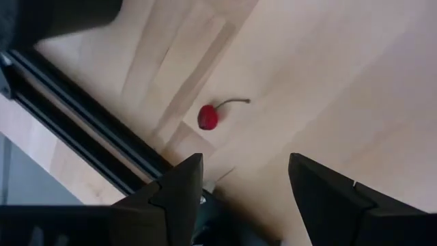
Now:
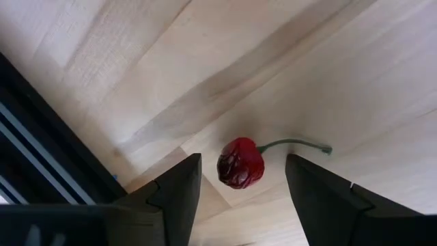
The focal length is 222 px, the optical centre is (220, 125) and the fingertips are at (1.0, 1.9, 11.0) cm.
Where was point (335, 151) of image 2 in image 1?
[251, 100]
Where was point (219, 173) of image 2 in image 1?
[198, 124]
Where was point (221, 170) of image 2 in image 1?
[199, 123]
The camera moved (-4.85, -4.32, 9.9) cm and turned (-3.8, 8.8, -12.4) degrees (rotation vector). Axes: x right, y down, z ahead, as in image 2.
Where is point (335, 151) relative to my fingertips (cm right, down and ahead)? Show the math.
Same point in image 1: (251, 100)
Lens distortion: small
Corrected for the turn = (251, 100) rotated by (3.8, -8.8, 12.4) degrees = (223, 89)
Parallax in x = 223 - 335 = -112 px
Pixels from centre = 223 - 220 = 3 px
Depth = (focal length * move right - pixels from centre * move ahead) / parallax = (222 * (-4.85) - 3 * 9.9) / (-112) = (-1076.7 - 29.7) / (-112) = -1106.4 / (-112) = 9.9 cm
Right of the camera = (x - centre x) * depth / focal length = (335 - 220) * 9.9 / 222 = 5.1 cm
Down from the camera = (y - centre y) * depth / focal length = (151 - 125) * 9.9 / 222 = 1.2 cm
Offset = (right, down, depth) - fingertips = (5.1, 1.2, 9.9) - (1.0, 1.9, 11.0) = (4.1, -0.7, -1.1) cm
Between the fingers? maybe
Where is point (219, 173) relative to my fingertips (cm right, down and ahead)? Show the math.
Same point in image 1: (198, 124)
Lens distortion: small
Corrected for the turn = (198, 124) rotated by (3.8, -8.8, 12.4) degrees = (165, 100)
Parallax in y = 100 - 173 = -73 px
Pixels from centre = 100 - 125 = -25 px
Depth = (focal length * move down - pixels from centre * move ahead) / parallax = (222 * (-4.32) - (-25) * 9.9) / (-73) = (-959.04 - (-247.5)) / (-73) = -711.54 / (-73) = 9.7 cm
Right of the camera = (x - centre x) * depth / focal length = (219 - 220) * 9.7 / 222 = 0.0 cm
Down from the camera = (y - centre y) * depth / focal length = (173 - 125) * 9.7 / 222 = 2.1 cm
Offset = (right, down, depth) - fingertips = (0.0, 2.1, 9.7) - (1.0, 1.9, 11.0) = (-1.0, 0.2, -1.3) cm
Between the fingers? yes
